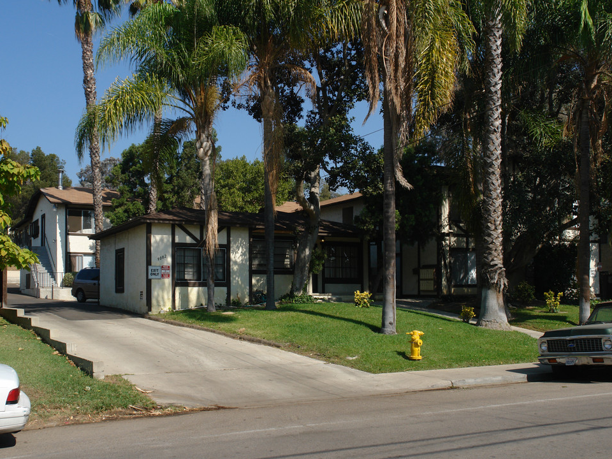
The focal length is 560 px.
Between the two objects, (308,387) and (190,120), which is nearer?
(308,387)

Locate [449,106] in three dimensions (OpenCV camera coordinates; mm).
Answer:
(4271, -3665, 16713)

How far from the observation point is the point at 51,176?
64850 mm

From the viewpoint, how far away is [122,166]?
3681 cm

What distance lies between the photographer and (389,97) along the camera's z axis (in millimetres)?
14586

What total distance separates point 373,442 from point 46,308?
1998 centimetres

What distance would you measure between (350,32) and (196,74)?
492 cm

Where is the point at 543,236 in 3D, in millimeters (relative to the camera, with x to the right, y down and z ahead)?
(9263, 262, 21941)

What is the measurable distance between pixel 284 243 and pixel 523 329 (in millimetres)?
10461

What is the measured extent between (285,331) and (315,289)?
10138mm

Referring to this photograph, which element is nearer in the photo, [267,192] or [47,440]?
[47,440]

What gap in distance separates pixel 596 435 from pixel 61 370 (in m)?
8.64

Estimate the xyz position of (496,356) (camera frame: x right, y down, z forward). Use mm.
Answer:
(4609, 3073, 13549)

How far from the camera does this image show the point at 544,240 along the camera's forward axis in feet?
73.3

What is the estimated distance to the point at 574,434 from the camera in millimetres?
6720

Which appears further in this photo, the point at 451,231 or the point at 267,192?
the point at 451,231

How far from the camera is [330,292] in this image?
25648mm

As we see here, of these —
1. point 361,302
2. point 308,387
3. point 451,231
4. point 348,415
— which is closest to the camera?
point 348,415

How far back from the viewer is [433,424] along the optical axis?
741 cm

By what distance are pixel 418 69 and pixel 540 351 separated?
291 inches

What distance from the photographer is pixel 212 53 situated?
16292 mm

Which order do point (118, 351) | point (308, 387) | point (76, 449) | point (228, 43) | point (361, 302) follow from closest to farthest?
point (76, 449), point (308, 387), point (118, 351), point (228, 43), point (361, 302)

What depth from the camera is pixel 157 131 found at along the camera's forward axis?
1852 cm
